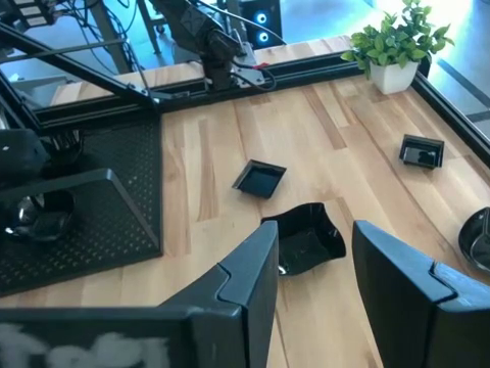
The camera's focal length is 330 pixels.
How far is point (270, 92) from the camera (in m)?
0.671
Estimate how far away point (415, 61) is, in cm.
57.5
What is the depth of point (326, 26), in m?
2.827
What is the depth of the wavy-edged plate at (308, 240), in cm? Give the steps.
True span ≈ 7.6 cm
Edges: (294, 207), (314, 265)
Apparent span = √((314 − 294)² + (265 − 207)²) = 61 px
Distance from the camera = focal length × true span ÷ apparent span = 330 × 7.6 ÷ 61 = 41.1 cm
